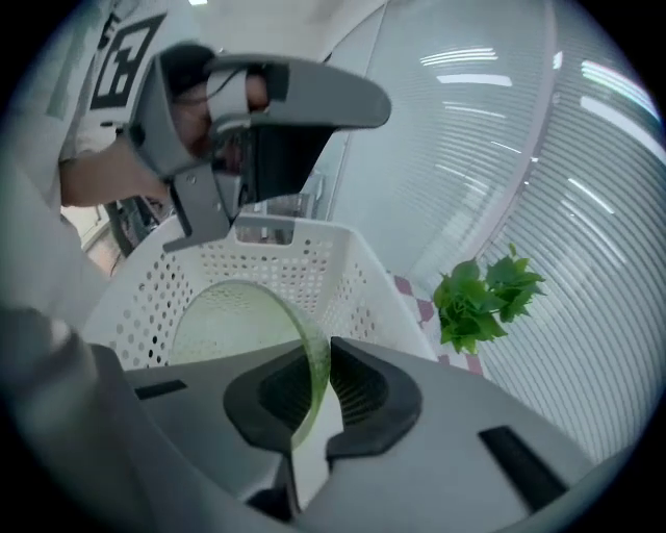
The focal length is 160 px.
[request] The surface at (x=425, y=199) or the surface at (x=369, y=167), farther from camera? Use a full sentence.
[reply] Of the surface at (x=425, y=199) and the surface at (x=369, y=167), the one sitting further away is the surface at (x=369, y=167).
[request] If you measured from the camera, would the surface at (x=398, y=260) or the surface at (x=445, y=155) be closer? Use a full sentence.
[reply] Comparing the surface at (x=398, y=260) with the surface at (x=445, y=155), the nearer to the camera is the surface at (x=445, y=155).
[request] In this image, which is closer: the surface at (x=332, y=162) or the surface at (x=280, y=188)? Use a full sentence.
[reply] Out of the surface at (x=332, y=162) and the surface at (x=280, y=188), closest to the camera is the surface at (x=280, y=188).
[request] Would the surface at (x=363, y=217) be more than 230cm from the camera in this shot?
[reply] no
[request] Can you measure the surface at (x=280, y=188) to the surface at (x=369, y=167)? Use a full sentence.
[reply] Between the surface at (x=280, y=188) and the surface at (x=369, y=167), the distance is 90.3cm.
